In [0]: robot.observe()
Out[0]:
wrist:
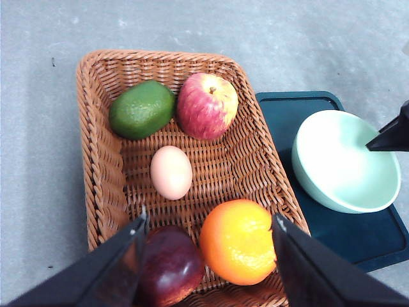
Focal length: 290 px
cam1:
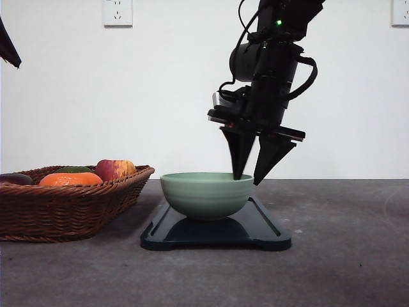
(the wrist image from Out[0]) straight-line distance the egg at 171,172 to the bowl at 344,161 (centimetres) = 25.9
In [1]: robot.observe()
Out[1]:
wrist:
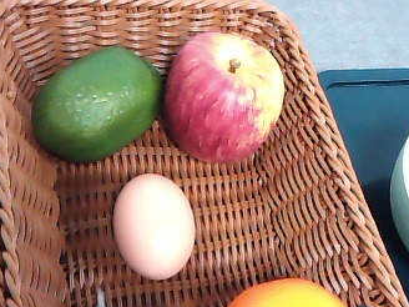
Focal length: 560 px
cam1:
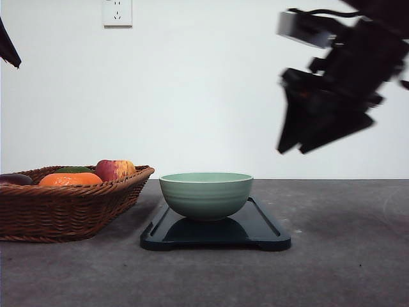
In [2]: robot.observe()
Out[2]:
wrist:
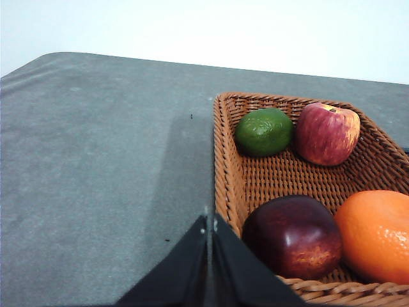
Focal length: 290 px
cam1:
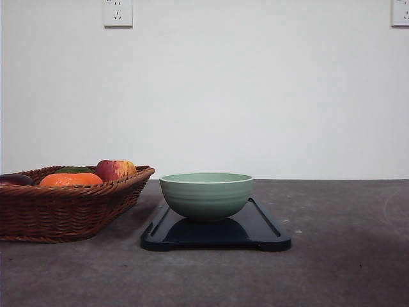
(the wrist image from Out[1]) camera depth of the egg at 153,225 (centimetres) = 29.6
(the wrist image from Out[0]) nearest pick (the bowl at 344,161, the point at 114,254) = point at 114,254
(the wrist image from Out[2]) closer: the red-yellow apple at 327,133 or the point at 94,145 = red-yellow apple at 327,133
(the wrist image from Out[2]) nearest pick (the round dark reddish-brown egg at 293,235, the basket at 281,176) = round dark reddish-brown egg
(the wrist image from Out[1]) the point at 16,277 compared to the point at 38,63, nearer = point at 16,277
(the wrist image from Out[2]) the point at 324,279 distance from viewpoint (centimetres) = 22.2
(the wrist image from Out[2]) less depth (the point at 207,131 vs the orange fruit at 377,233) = orange fruit at 377,233
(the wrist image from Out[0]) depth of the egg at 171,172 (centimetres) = 29.5
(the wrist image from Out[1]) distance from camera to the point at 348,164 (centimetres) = 33.0
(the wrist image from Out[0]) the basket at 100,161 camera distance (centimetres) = 26.7
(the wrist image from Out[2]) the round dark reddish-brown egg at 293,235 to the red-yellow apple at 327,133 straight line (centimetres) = 17.1
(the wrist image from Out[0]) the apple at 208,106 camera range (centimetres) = 31.3
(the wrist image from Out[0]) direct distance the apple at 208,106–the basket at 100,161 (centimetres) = 12.3
